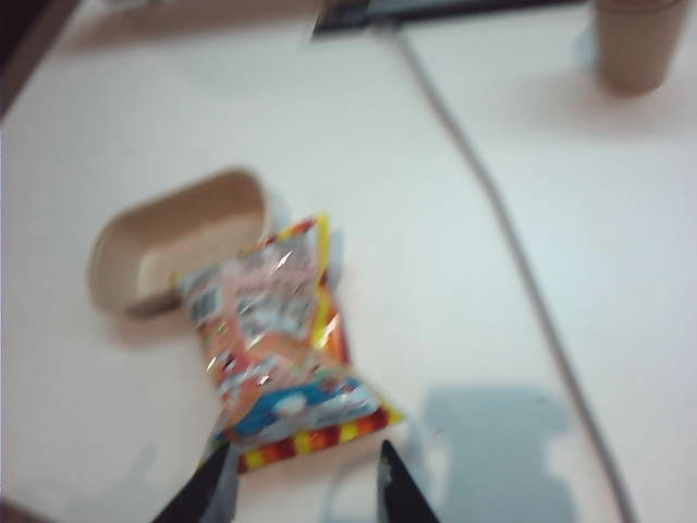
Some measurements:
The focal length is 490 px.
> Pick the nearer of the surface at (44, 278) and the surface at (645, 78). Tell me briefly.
Should be the surface at (645, 78).
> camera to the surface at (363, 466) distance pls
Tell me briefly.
0.349 m, roughly.
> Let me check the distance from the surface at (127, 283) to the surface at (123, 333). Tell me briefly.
About 0.050 m apart.
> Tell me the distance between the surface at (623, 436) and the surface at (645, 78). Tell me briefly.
Estimated: 0.276 m.
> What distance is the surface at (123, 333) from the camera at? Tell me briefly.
Depth: 0.492 m.
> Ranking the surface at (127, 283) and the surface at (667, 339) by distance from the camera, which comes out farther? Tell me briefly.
The surface at (127, 283) lies farther out.
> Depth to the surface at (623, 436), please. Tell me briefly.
That's 0.303 m.
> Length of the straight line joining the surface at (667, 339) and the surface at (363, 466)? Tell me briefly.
Around 0.219 m.
